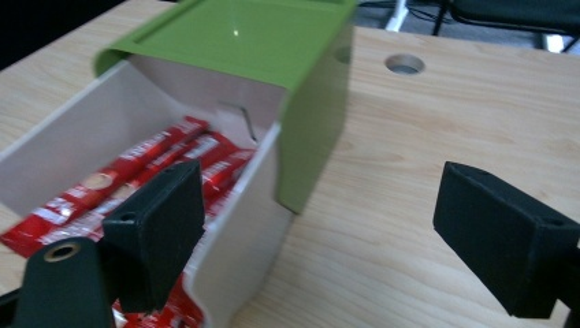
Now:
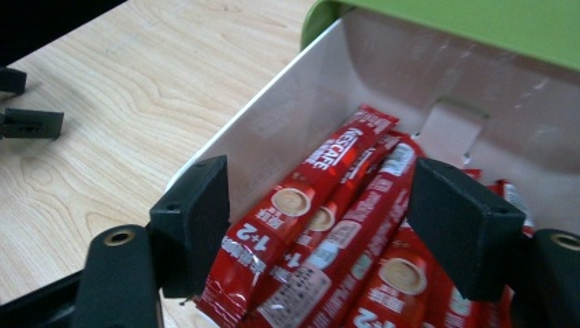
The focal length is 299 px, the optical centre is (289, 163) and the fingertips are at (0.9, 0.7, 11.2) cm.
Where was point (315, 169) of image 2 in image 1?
[123, 160]
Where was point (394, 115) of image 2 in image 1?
[204, 120]
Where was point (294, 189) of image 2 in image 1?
[101, 173]
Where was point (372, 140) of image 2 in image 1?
[180, 137]
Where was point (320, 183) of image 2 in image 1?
[124, 168]
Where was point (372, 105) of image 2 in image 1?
[192, 115]
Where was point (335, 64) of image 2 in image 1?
[139, 90]
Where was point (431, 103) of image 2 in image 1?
[215, 106]
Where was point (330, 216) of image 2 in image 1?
[131, 188]
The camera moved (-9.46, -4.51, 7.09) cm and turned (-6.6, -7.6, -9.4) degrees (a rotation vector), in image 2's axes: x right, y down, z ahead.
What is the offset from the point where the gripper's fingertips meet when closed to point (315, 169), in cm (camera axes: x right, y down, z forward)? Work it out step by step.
Match in image 1: (123, 160)
Lens distortion: small
Without the rotation = (123, 160) rotated by (6.6, 7.6, 9.4) degrees = (175, 104)
Shift in x = 175 - 315 = -140 px
Pixels from centre = 175 - 289 = -114 px
Depth = (focal length * move right - pixels from centre * move ahead) / shift = (299 * (-9.46) - (-114) * 7.09) / (-140) = (-2828.54 - (-808.26)) / (-140) = -2020.28 / (-140) = 14.4 cm
Right of the camera = (x - centre x) * depth / focal length = (315 - 289) * 14.4 / 299 = 1.3 cm
Down from the camera = (y - centre y) * depth / focal length = (169 - 163) * 14.4 / 299 = 0.3 cm
From the fingertips = (right, down, depth) - fingertips = (1.3, 0.3, 14.4) - (0.9, 0.7, 11.2) = (0.4, -0.4, 3.2) cm
If I closed now, would that point be between the fingertips? no
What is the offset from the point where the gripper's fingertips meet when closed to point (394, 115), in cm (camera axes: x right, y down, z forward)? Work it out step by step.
Match in image 1: (204, 120)
Lens distortion: small
Without the rotation = (204, 120) rotated by (6.6, 7.6, 9.4) degrees = (255, 76)
Shift in x = 255 - 394 = -139 px
Pixels from centre = 255 - 289 = -34 px
Depth = (focal length * move right - pixels from centre * move ahead) / shift = (299 * (-9.46) - (-34) * 7.09) / (-139) = (-2828.54 - (-241.06)) / (-139) = -2587.48 / (-139) = 18.6 cm
Right of the camera = (x - centre x) * depth / focal length = (394 - 289) * 18.6 / 299 = 6.5 cm
Down from the camera = (y - centre y) * depth / focal length = (115 - 163) * 18.6 / 299 = -3.0 cm
From the fingertips = (right, down, depth) - fingertips = (6.5, -3.0, 18.6) - (0.9, 0.7, 11.2) = (5.6, -3.7, 7.4) cm
If I closed now, would that point be between the fingertips? no
